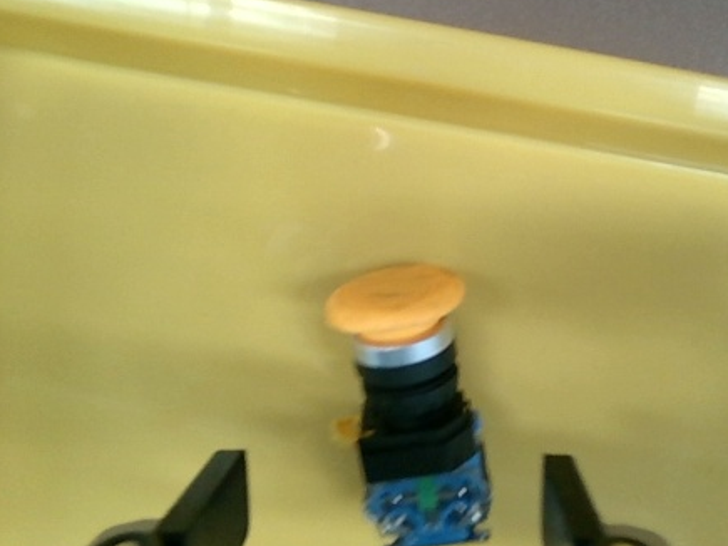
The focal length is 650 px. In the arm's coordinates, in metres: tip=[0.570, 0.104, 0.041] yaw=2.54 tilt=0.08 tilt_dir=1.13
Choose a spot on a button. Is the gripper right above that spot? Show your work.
Button: at (404, 392)
Spot straight below the gripper: (402, 449)
Offset right in the image ≈ 0.001 m
Offset up in the image ≈ 0.016 m
Image right, in the arm's axes = (cos(yaw), sin(yaw)) = (cos(2.54), sin(2.54)) = (-0.824, 0.566)
Image up, in the arm's axes = (-sin(yaw), cos(yaw)) = (-0.566, -0.824)
Move = offset right * image right + offset up * image up = 0.001 * (-0.824, 0.566) + 0.016 * (-0.566, -0.824) = (-0.010, -0.013) m
Goal = tip + move = (0.570, 0.104) + (-0.010, -0.013) = (0.560, 0.091) m
Distance to move = sqrt((-0.010)^2 + (-0.013)^2) = 0.016 m
Lined up (within 0.02 m)? 0.016 < 0.02, so yes
